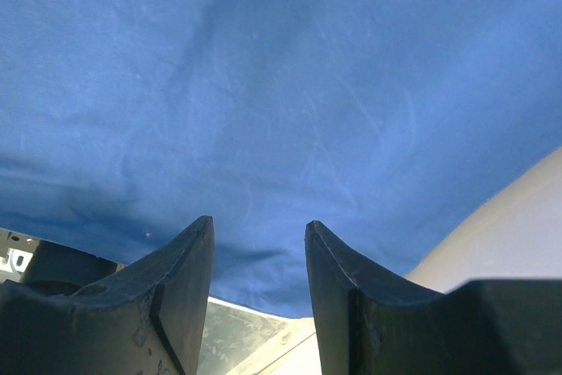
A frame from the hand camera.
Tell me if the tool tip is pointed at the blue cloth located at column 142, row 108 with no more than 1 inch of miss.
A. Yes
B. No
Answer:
B.
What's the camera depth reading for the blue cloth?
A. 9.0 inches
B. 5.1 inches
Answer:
A.
